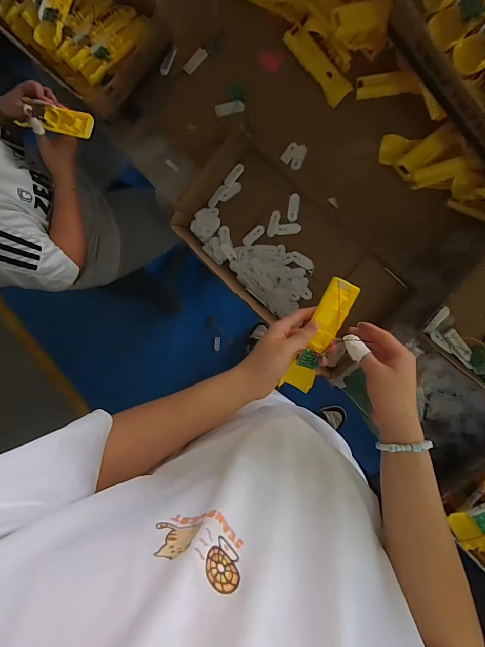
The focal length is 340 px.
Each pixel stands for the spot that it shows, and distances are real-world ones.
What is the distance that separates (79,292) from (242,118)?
1077mm

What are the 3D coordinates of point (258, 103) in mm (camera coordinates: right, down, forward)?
(31, -437, 667)

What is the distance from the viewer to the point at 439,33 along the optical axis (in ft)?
1.594

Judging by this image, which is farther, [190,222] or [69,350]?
[69,350]

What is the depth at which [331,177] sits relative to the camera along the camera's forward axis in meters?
0.649

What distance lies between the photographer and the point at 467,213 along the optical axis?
1.927 feet

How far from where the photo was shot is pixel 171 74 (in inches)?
26.72

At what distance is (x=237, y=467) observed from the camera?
0.941ft

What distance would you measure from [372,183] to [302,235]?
164mm

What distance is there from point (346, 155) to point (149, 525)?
0.679 m

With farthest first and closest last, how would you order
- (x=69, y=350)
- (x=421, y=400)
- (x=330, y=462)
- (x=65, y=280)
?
(x=69, y=350) > (x=65, y=280) > (x=421, y=400) > (x=330, y=462)

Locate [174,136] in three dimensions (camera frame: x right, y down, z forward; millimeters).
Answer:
(-140, -383, 689)

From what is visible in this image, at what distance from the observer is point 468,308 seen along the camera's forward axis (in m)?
0.537

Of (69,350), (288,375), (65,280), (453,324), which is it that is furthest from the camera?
(69,350)

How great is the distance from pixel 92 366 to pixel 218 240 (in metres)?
1.237

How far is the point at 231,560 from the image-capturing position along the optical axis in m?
0.206

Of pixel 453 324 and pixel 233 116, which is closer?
pixel 453 324

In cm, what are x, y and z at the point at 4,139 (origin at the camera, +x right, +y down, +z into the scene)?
(-49.4, -38.2, 69.7)

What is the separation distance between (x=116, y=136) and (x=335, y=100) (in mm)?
450

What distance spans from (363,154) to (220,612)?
27.84 inches

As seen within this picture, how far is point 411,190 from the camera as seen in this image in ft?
2.056

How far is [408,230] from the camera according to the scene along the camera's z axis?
0.629m

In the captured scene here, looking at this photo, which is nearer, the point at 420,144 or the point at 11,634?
the point at 11,634
